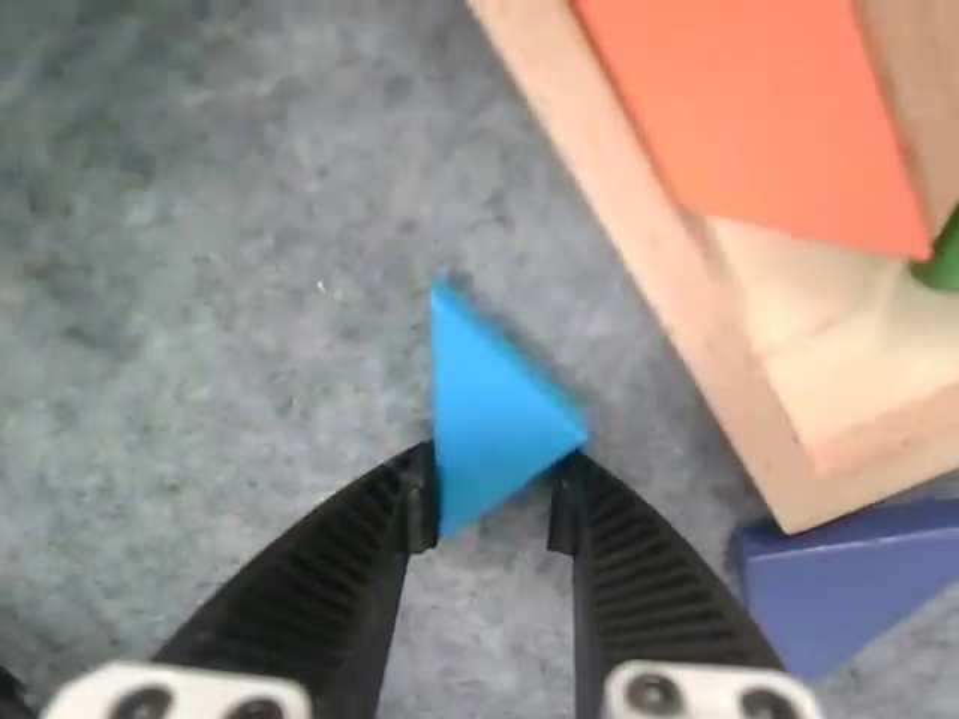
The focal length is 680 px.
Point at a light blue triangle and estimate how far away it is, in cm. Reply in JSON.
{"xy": [495, 412], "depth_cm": 10.5}
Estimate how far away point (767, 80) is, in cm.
7.9
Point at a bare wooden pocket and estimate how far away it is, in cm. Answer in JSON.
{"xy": [839, 361], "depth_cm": 10.4}
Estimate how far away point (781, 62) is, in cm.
7.8
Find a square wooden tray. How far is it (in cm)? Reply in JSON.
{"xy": [693, 324], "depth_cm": 9.7}
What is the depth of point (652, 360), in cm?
11.1
